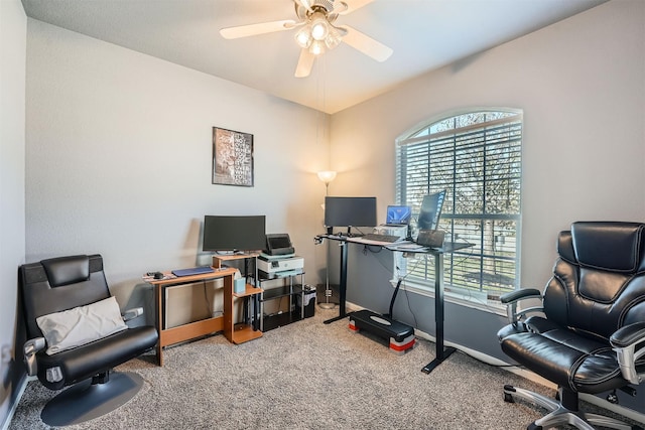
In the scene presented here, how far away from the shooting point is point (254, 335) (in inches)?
105

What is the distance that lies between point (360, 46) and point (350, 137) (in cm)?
183

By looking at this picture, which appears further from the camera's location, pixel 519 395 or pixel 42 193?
pixel 42 193

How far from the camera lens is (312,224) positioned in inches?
147

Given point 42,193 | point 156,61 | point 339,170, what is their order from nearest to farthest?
point 42,193
point 156,61
point 339,170

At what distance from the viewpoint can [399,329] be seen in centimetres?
247

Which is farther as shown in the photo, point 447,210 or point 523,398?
point 447,210

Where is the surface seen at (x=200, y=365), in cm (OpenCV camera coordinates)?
(-101, 124, 221)

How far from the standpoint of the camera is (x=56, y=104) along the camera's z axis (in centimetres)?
211

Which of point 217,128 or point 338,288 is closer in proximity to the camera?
point 217,128

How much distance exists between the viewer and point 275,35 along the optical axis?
7.07 feet

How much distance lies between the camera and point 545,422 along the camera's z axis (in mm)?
1492

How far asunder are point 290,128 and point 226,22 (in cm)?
154

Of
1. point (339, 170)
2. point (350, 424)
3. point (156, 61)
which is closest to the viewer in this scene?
point (350, 424)

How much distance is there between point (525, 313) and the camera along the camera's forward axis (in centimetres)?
198

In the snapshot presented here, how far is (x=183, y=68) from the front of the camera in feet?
8.84

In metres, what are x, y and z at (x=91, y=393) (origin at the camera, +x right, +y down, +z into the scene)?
(-1.57, 1.21, 1.82)

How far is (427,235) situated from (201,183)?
7.54 feet

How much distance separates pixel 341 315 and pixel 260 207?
1.62m

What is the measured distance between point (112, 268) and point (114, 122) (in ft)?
4.21

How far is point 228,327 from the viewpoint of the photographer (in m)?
2.67

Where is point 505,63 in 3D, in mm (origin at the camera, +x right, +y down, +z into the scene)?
(1516, -1253, 2215)

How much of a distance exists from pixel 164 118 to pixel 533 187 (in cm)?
329
